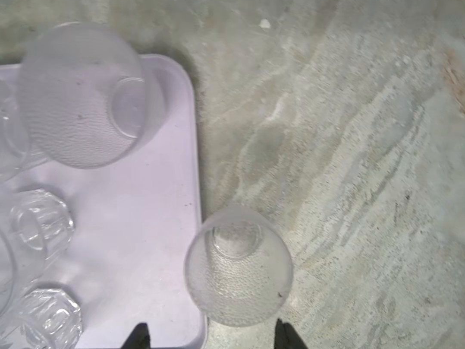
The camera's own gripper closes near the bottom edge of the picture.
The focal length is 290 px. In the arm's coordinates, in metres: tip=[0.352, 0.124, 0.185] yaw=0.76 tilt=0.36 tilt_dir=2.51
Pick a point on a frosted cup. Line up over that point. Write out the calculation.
Frosted cup: pixel (81, 97)
Going straight down, the gripper lands at: (219, 207)
Error right in the picture ≈ -0.077 m
Error up in the picture ≈ 0.082 m
Picture right, in the arm's axes = (cos(yaw), sin(yaw)) = (cos(0.76), sin(0.76)) = (0.725, 0.689)
Picture up, in the arm's axes = (-sin(yaw), cos(yaw)) = (-0.689, 0.725)
Move = error right · picture right + error up · picture up = -0.077 · (0.725, 0.689) + 0.082 · (-0.689, 0.725) = (-0.112, 0.006) m
Target = tip + move = (0.352, 0.124) + (-0.112, 0.006) = (0.240, 0.130) m
Distance to move = √((-0.112)² + 0.006²) = 0.112 m
Lined up before moving (within 0.02 m)? 0.112 ≥ 0.02, so no
